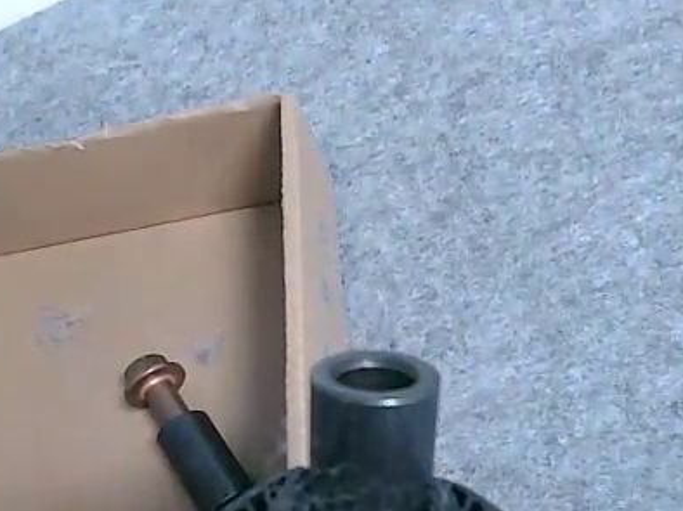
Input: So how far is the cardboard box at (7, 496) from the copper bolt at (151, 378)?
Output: Around 2.5 inches.
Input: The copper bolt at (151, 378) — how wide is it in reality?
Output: 0.7 inches or so.
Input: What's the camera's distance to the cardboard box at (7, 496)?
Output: Roughly 10.4 inches from the viewpoint.
